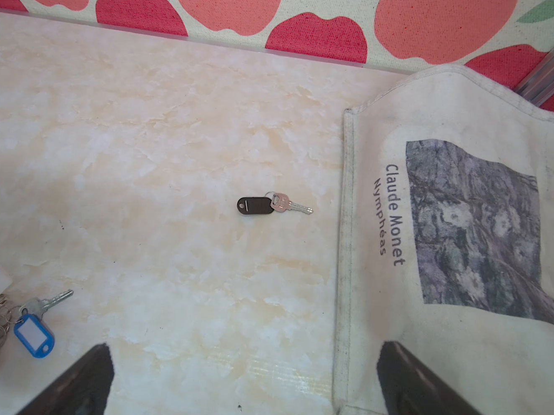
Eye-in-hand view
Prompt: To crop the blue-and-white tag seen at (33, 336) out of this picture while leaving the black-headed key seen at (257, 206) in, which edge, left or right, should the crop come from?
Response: left

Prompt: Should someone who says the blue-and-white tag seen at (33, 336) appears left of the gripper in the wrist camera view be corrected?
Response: no

